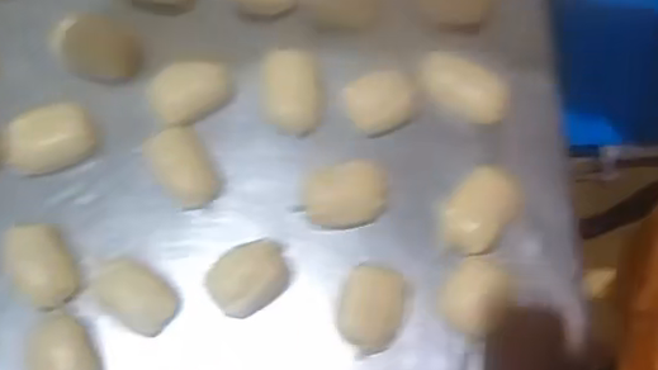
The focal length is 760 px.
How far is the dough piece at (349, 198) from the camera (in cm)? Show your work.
Edges: (300, 194), (387, 194)
True span: about 6.3 cm
Apparent span = 387 - 300 = 87 px
Depth = focal length * true span / apparent span = 760 * 6.3 / 87 = 55.0 cm
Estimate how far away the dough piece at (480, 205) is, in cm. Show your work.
Edges: (504, 171), (452, 249)
True span: about 6.9 cm
Apparent span = sqrt((504 - 452)^2 + (249 - 171)^2) = 94 px
Depth = focal length * true span / apparent span = 760 * 6.9 / 94 = 55.8 cm
